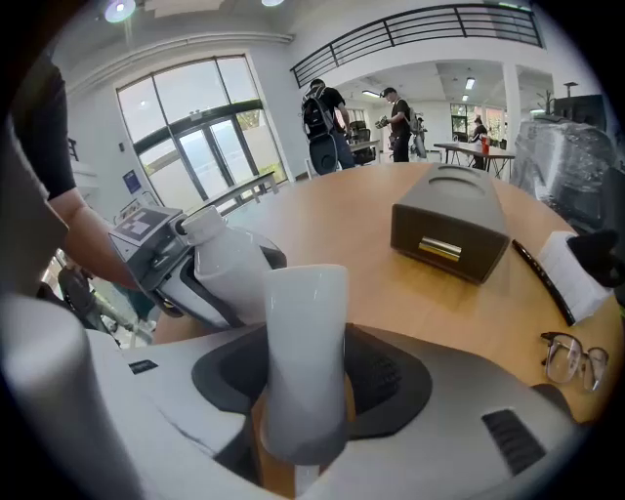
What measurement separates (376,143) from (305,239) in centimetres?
328.9

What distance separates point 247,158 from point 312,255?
5409 millimetres

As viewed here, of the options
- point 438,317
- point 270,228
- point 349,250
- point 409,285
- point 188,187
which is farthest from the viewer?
point 188,187

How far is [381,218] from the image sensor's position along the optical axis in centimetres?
29.2

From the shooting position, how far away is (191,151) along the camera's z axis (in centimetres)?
304.0

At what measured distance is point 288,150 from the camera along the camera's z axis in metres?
4.73

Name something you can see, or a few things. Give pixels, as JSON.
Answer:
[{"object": "bottle", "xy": [223, 262]}]

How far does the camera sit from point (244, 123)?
3662 millimetres

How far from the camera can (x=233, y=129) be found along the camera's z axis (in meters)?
3.55

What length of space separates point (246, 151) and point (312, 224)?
17.559 feet

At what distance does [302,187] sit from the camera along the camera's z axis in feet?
2.11

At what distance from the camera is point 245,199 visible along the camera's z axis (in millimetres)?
4336

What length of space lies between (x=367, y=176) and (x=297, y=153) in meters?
5.58

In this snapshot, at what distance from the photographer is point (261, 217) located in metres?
0.49

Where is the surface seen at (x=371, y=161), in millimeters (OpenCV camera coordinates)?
(1413, -2068, 3036)

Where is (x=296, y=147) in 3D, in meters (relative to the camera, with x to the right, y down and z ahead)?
(-0.578, -3.788, 4.856)

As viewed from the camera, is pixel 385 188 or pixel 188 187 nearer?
pixel 385 188

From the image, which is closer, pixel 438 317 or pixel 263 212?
pixel 438 317
